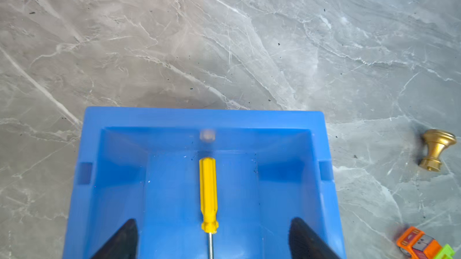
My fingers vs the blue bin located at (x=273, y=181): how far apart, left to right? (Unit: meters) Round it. 0.06 m to the right
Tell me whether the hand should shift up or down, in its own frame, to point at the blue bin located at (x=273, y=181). down
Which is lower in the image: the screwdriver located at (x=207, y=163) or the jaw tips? the jaw tips
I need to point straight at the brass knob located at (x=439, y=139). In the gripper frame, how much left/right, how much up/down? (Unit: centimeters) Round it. 28 cm to the right; 4 cm down
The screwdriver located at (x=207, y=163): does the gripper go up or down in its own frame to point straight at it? down
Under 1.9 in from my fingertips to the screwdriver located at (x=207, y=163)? nope
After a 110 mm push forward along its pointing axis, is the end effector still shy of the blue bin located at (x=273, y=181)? nope
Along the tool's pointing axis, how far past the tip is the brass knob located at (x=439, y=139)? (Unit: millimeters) 143 mm
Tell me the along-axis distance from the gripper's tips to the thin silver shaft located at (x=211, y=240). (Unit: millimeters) 67 mm
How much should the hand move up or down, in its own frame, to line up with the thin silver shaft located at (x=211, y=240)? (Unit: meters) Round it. 0.11 m down
